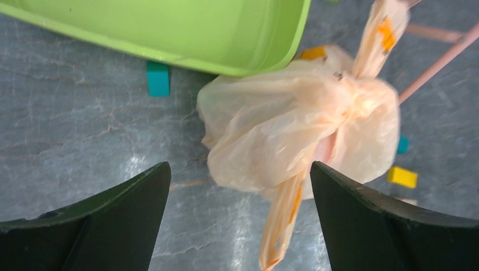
For the fingertips to be even with the bag at (295, 116), the arm must advance 6.8 centimeters.
The lateral correction needed for the yellow toy block at (314, 53) is to the right.
Relative to the camera, the yellow toy block at (314, 53) sits at a depth of 27.8 centimeters.
Lining my fingers up with the bag at (295, 116) takes a sideways move of 4.7 centimeters right.
